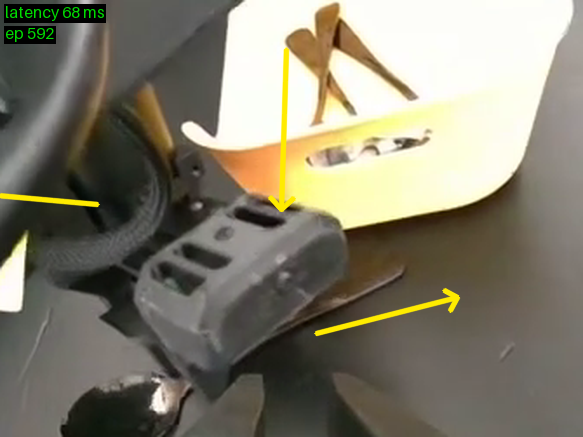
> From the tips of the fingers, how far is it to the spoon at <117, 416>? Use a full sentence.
From the end effector fingertips to the spoon at <117, 416> it is 18.2 cm.
